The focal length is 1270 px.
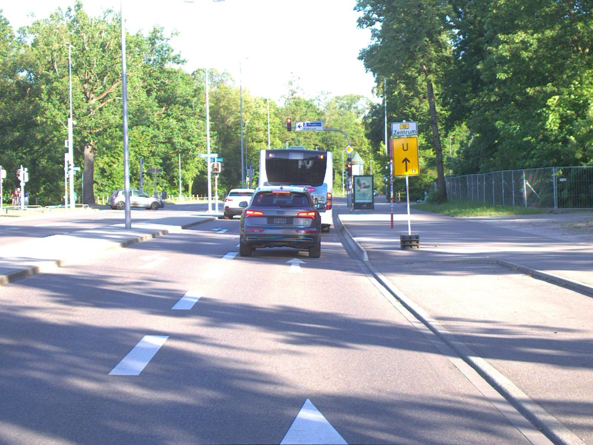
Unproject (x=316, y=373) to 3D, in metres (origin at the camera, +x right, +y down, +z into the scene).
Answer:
(0.18, 1.31, 11.09)

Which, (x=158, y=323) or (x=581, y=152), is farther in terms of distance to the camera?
(x=581, y=152)

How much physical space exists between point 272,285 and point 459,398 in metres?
11.7

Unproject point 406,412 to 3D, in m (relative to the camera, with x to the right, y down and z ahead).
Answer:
(0.79, 1.36, 9.14)

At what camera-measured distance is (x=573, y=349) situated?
1225 cm

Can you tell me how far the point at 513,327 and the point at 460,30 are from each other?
66.5 meters

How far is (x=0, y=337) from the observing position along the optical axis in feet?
43.7

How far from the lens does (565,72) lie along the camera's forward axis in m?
62.5

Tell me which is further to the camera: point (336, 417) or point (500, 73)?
point (500, 73)

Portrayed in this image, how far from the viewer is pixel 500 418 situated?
900 centimetres

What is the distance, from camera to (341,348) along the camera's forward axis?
12.9m

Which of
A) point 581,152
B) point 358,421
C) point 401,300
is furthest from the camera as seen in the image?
point 581,152

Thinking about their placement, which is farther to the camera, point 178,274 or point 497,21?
point 497,21

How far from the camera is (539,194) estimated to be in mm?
63636

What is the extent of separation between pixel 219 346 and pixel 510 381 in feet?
11.3

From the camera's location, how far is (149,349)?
12.4 metres

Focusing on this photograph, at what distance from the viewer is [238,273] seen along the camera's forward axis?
24179 mm

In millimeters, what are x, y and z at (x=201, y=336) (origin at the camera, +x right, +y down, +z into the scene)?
(-1023, 1217, 13704)

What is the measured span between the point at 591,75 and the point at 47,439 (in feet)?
175

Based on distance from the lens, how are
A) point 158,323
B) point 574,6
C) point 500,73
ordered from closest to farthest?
point 158,323, point 574,6, point 500,73

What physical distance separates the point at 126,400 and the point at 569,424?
3227 millimetres

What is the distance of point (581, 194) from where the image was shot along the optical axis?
57013 mm

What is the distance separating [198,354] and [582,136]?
47721mm
